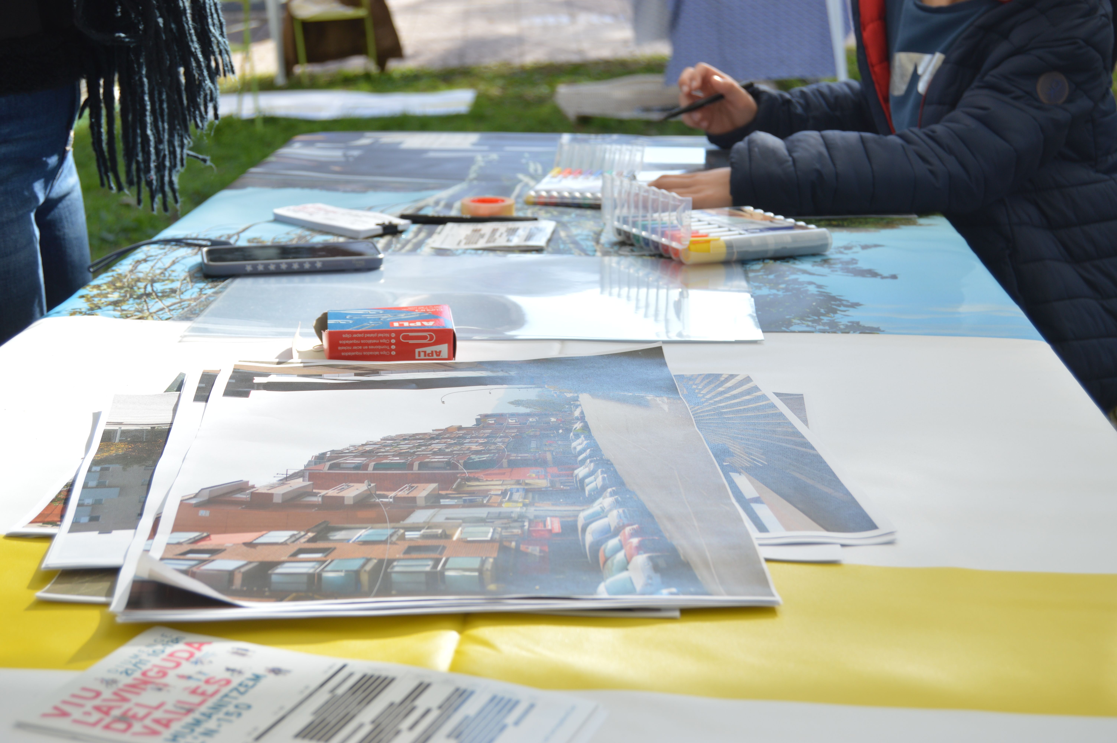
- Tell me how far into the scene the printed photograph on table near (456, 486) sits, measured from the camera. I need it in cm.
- 80 cm
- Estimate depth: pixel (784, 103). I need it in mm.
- 1629 mm
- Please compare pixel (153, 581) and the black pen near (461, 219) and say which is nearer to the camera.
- Pixel (153, 581)
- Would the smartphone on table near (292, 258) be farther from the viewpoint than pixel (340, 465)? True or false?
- True
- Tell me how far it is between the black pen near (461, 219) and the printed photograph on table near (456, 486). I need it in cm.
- 56 cm
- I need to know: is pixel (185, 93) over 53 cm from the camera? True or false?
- True
